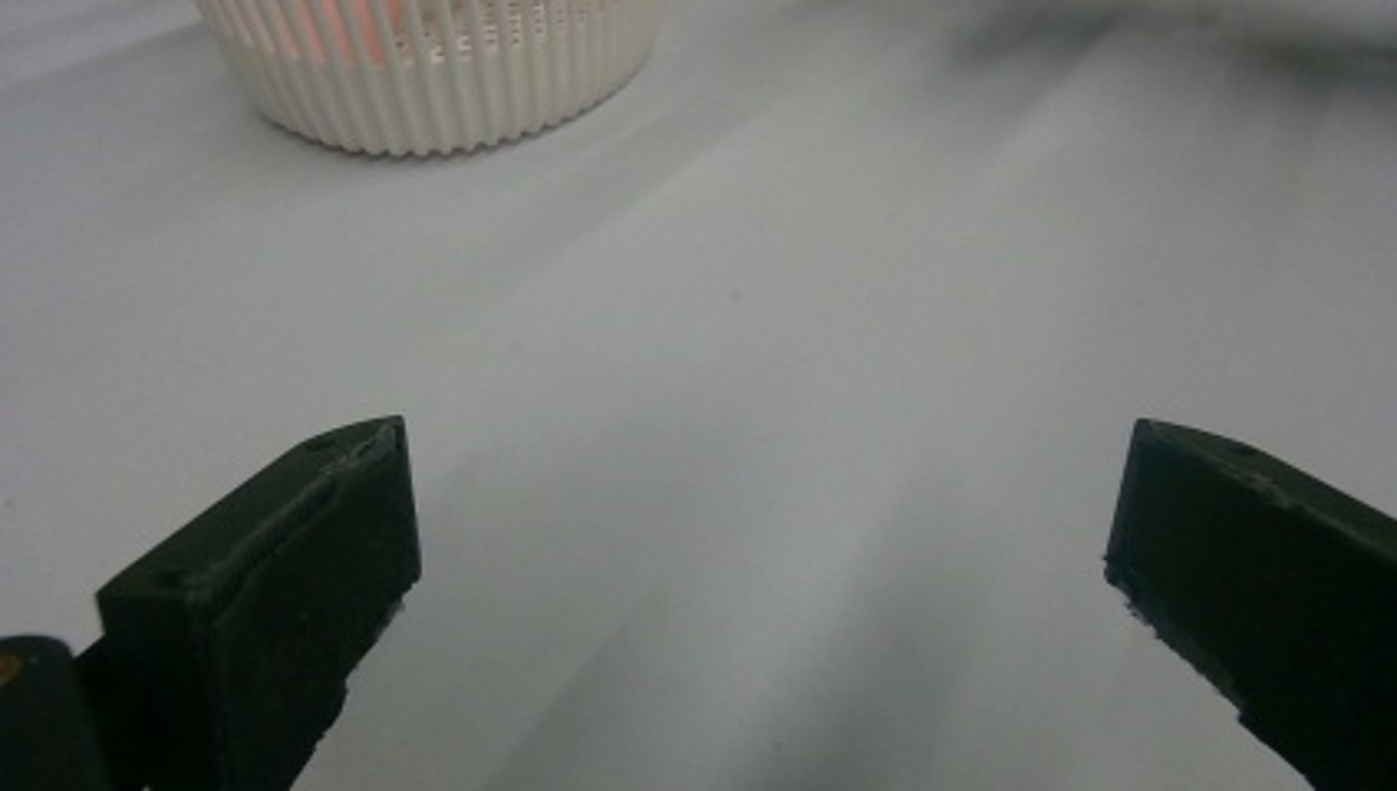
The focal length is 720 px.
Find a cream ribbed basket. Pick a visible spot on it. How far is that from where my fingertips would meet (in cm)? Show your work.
Where the fingertips would meet: at (759, 443), depth ≈ 11.4 cm
Cream ribbed basket: at (400, 77), depth ≈ 19.8 cm
Forward = object depth - fingertip depth = 19.8 - 11.4 = 8.4 cm
Right of the fingertips ≈ -9.3 cm
Down from the fingertips ≈ -9.6 cm
Distance = √(forward² + right² + down²) = √(8.4² + (-9.3)² + (-9.6)²) = 15.8 cm
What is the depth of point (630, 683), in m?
0.130
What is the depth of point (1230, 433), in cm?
17.7
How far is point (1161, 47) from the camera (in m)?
0.316
